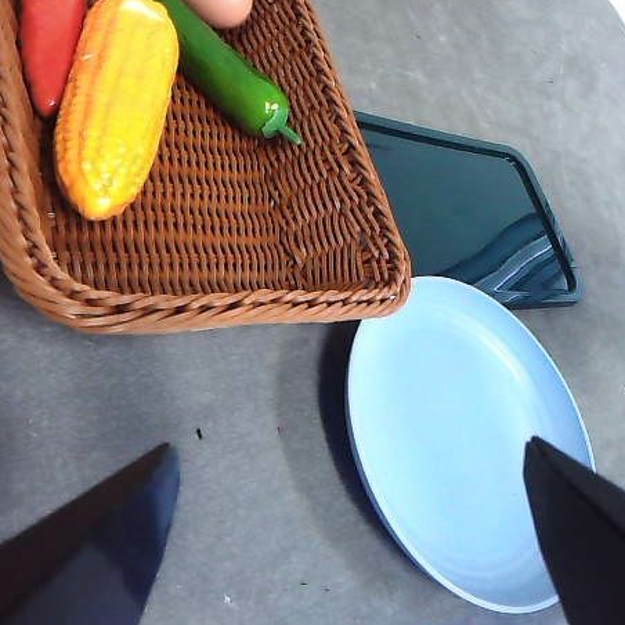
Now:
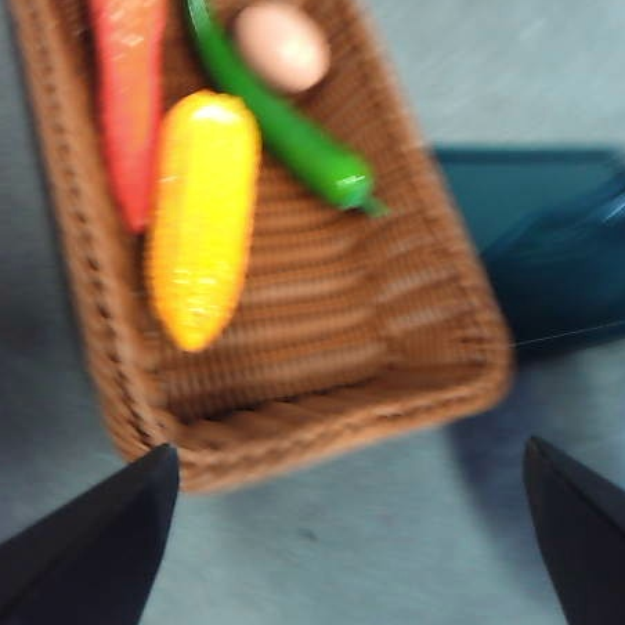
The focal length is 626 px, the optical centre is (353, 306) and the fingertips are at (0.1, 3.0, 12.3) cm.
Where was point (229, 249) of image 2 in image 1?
[142, 123]
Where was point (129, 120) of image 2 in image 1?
[52, 3]
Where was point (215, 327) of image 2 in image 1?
[122, 195]
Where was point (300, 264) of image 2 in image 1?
[214, 181]
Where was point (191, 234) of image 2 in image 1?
[105, 103]
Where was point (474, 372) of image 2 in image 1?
[380, 285]
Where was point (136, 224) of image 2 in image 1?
[48, 104]
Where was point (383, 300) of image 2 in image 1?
[294, 223]
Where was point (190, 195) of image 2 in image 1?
[107, 71]
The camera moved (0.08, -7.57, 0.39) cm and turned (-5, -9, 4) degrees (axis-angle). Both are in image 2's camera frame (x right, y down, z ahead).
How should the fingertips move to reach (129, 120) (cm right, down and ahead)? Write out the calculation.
Match in image 1: (52, 3)
Lens distortion: small
Without the rotation = (52, 3) rotated by (5, 9, -4) degrees = (134, -27)
Parallax in y = -27 - 120 = -147 px
Pixels from centre = -27 - 306 = -333 px
Depth = (focal length * move down - pixels from centre * move ahead) / parallax = (626 * (-7.57) - (-333) * 0.39) / (-147) = (-4738.82 - (-129.87)) / (-147) = -4608.95 / (-147) = 31.4 cm
Right of the camera: about -11.1 cm
Down from the camera: about -9.2 cm
From the fingertips = (right, down, depth) - fingertips = (-11.1, -9.2, 31.4) - (0.1, 3.0, 12.3) = (-11.2, -12.2, 19.1) cm
Between the fingers? no
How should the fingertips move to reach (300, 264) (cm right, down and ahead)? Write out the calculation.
Match in image 1: (214, 181)
Lens distortion: small
Without the rotation = (214, 181) rotated by (5, 9, -4) degrees = (302, 133)
Parallax in y = 133 - 264 = -131 px
Pixels from centre = 133 - 306 = -173 px
Depth = (focal length * move down - pixels from centre * move ahead) / parallax = (626 * (-7.57) - (-173) * 0.39) / (-131) = (-4738.82 - (-67.47)) / (-131) = -4671.35 / (-131) = 35.7 cm
Right of the camera = (x - centre x) * depth / focal length = (300 - 353) * 35.7 / 626 = -3.0 cm
Down from the camera = (y - centre y) * depth / focal length = (264 - 306) * 35.7 / 626 = -2.4 cm
From the fingertips = (right, down, depth) - fingertips = (-3.0, -2.4, 35.7) - (0.1, 3.0, 12.3) = (-3.1, -5.4, 23.4) cm
Between the fingers? no
